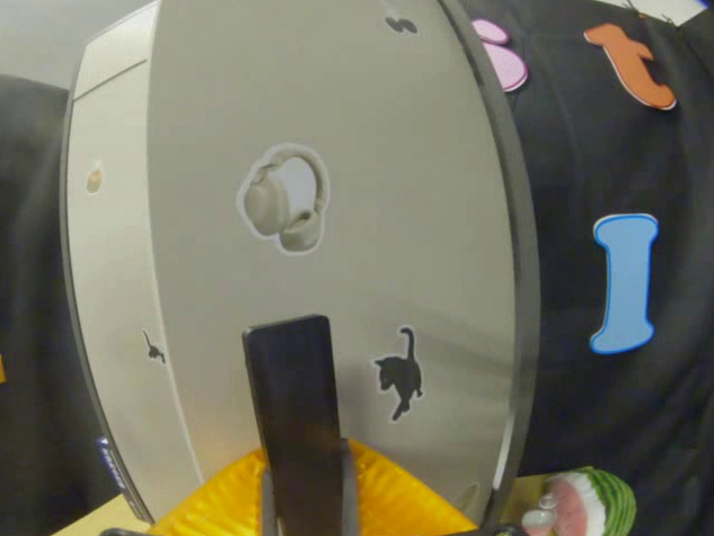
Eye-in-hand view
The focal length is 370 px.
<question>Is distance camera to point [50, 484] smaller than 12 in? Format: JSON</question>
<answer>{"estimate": false}</answer>
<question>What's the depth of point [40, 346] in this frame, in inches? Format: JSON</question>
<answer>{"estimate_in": 19.4}</answer>
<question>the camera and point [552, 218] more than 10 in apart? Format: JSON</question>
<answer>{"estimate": true}</answer>
